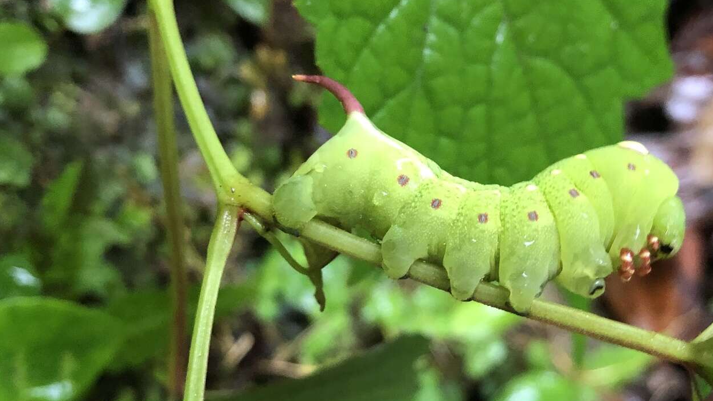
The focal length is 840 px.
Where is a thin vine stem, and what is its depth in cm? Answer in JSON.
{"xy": [169, 197], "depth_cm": 13.6}
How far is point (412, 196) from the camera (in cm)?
11.3
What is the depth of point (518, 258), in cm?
11.1
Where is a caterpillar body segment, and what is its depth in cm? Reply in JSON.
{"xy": [490, 217], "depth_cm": 11.3}
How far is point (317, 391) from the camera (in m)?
0.144
